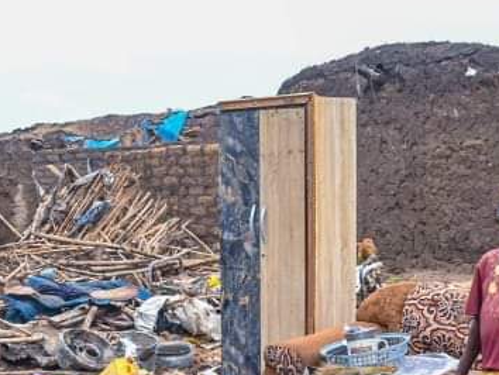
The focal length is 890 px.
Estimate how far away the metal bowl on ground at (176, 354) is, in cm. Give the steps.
Endpoints: (152, 355), (195, 356)
Actual size ~ 36.5 cm
Apparent size = sqrt((195 - 152)**2 + (356 - 355)**2) = 43 px
Distance from the camera = focal length * actual size / apparent size = 890 * 36.5 / 43 = 755.5 cm
